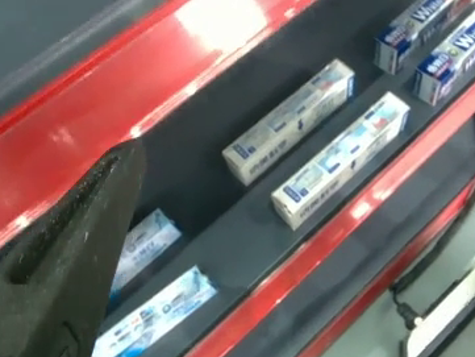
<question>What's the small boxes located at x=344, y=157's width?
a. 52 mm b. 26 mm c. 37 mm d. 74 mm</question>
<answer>a</answer>
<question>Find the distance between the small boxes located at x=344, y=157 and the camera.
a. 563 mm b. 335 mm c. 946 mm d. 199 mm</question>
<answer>a</answer>
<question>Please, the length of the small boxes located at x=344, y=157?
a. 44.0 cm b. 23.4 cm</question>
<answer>b</answer>
